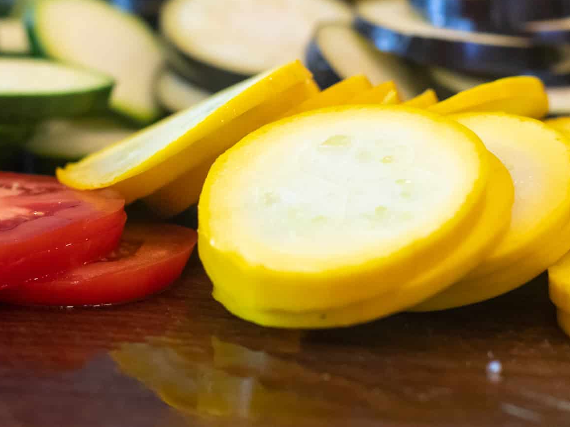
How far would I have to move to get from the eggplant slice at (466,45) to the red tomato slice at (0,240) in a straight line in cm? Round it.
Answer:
15cm
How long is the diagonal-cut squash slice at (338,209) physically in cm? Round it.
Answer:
6cm
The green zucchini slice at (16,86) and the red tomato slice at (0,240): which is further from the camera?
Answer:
The green zucchini slice
